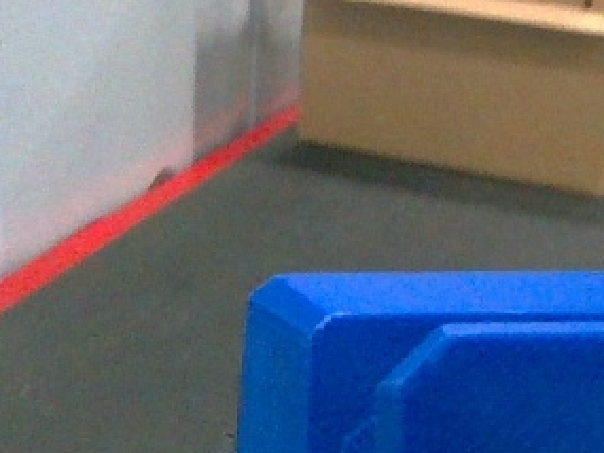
the spot at x=344, y=231 depth value - 100.2 cm
camera-to-spot at x=340, y=223 distance - 103.0 cm
closest between the spot at x=484, y=7 and the spot at x=378, y=297 - The spot at x=378, y=297
